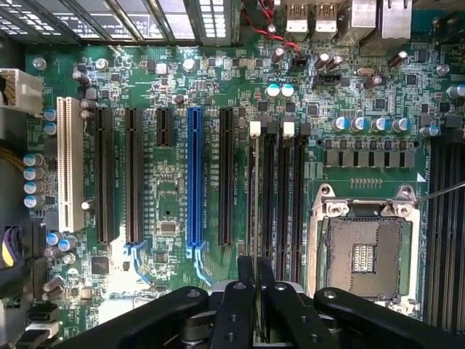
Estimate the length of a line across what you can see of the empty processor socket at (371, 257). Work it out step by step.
Physical size ≈ 4.9 cm
Edge pixels: (329, 255), (398, 259)
Size in the image = sqrt((398 - 329)^2 + (259 - 255)^2) = 69 px
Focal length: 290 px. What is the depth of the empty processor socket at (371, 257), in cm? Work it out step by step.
Distance from the camera = focal length * physical size / size in the image = 290 * 4.9 / 69 = 20.6 cm
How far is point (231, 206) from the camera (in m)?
0.193
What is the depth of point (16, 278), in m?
0.141
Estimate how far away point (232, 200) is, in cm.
19.3
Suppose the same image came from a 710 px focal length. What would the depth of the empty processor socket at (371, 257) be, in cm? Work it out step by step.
Distance from the camera = focal length * physical size / size in the image = 710 * 4.9 / 69 = 50.4 cm
